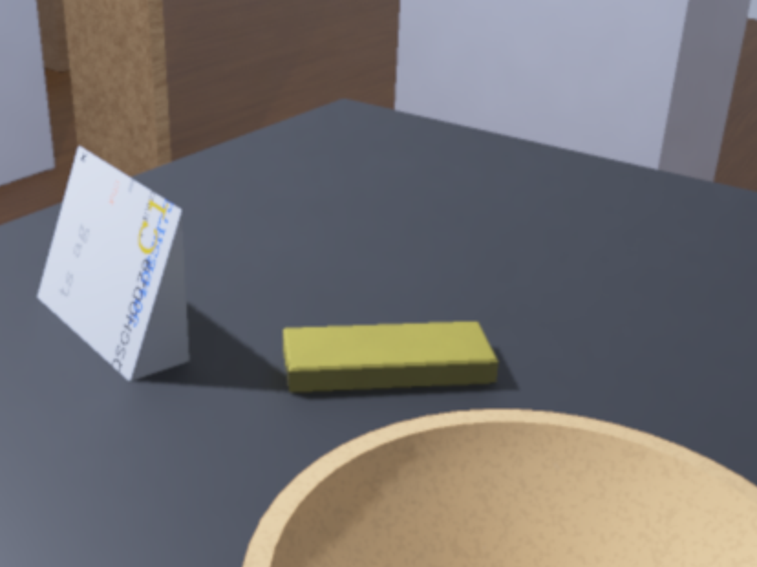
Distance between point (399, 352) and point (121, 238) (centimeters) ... 9
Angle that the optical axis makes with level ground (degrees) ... 26
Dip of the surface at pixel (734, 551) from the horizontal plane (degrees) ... 41
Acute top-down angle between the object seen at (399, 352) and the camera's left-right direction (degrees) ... 9
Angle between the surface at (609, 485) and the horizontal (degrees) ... 41
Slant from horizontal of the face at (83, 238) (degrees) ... 68
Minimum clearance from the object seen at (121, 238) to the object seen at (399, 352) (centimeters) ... 3
